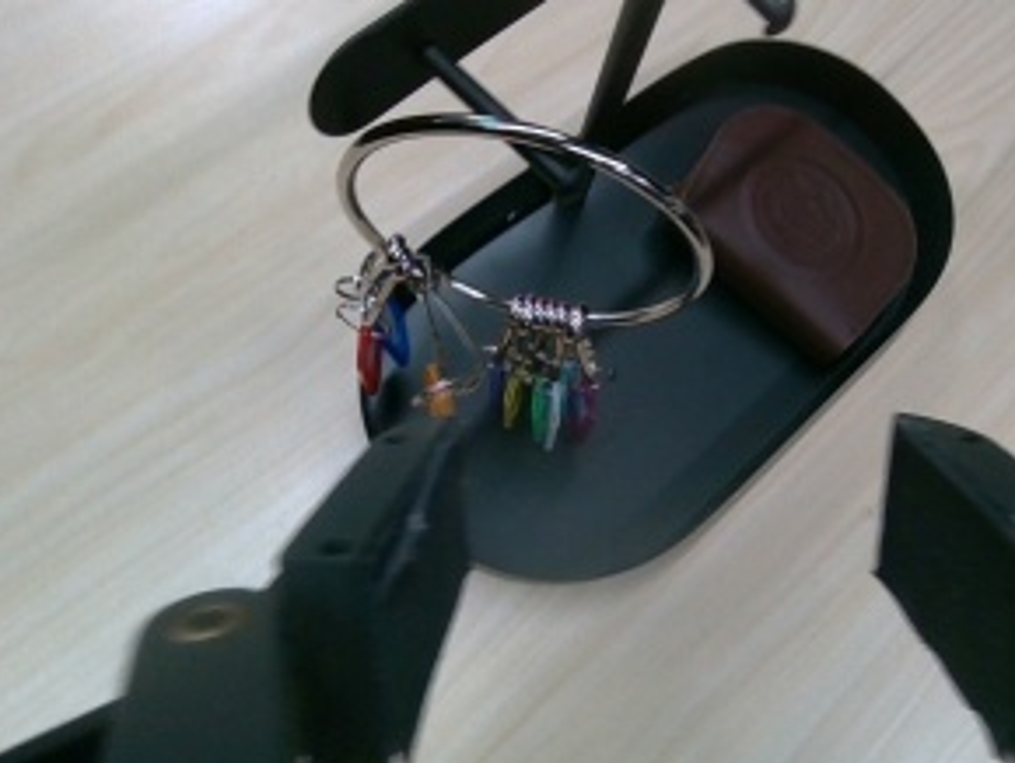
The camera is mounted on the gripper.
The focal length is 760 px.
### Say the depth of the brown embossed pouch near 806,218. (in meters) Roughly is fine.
about 0.33 meters

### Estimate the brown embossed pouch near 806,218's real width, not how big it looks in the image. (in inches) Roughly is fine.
about 4 inches

